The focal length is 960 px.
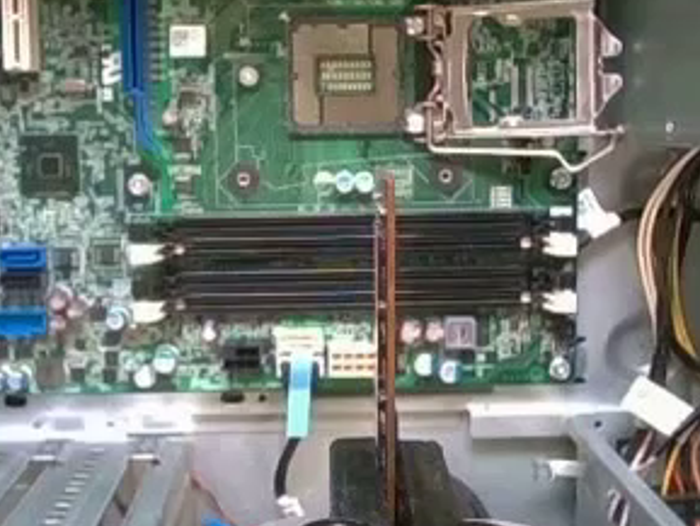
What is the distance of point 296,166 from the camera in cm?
35.7

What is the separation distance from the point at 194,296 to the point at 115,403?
0.059m

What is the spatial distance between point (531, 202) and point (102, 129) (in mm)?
163

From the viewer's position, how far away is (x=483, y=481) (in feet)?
1.286

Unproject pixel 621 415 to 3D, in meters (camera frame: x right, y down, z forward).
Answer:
(0.105, 0.059, 0.378)

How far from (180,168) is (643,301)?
0.614 ft

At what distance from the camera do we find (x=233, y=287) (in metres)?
0.357

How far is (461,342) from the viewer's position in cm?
36.2

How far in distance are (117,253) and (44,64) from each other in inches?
2.96

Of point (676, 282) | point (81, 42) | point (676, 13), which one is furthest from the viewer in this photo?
point (676, 282)

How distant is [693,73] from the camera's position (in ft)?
0.896

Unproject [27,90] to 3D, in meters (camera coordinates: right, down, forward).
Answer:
(-0.120, -0.064, 0.349)

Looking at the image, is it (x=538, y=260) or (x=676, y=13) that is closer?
(x=676, y=13)

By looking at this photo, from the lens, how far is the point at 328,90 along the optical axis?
35.2 cm

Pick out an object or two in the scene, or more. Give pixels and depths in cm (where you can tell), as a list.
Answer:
- ram (388, 321)
- motherboard (248, 103): 35.3 cm

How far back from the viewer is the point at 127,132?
35.2cm

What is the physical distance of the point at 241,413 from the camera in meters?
0.383

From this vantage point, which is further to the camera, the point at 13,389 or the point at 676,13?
the point at 13,389
